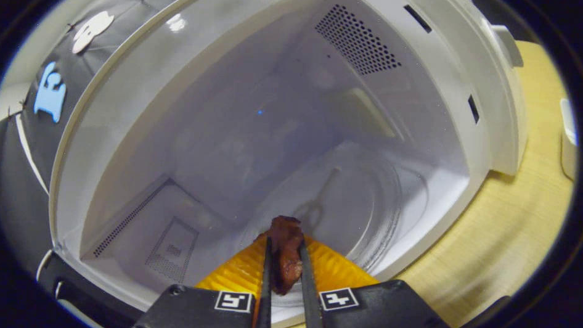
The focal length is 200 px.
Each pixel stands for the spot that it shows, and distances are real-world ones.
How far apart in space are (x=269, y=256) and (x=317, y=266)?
1.19 inches

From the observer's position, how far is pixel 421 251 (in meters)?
0.117

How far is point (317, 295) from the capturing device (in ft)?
0.211

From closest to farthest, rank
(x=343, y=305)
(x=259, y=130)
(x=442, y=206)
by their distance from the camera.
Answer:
(x=343, y=305), (x=442, y=206), (x=259, y=130)

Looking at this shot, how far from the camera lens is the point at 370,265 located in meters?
0.122

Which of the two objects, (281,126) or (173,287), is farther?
(281,126)

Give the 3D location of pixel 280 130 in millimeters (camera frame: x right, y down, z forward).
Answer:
(-17, -57, 289)

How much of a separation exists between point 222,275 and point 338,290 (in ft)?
0.184

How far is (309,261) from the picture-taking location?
0.096 meters

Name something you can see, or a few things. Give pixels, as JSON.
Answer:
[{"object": "glass turntable", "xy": [371, 200]}]

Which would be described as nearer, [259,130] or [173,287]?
[173,287]

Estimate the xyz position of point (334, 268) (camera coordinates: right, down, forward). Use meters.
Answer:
(0.023, 0.062, 0.088)

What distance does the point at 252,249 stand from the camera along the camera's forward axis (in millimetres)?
113

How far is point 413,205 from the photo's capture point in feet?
0.454

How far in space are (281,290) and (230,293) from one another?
0.040 meters

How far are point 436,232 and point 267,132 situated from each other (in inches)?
10.04

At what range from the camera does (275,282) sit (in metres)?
0.092

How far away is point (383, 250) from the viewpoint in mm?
126
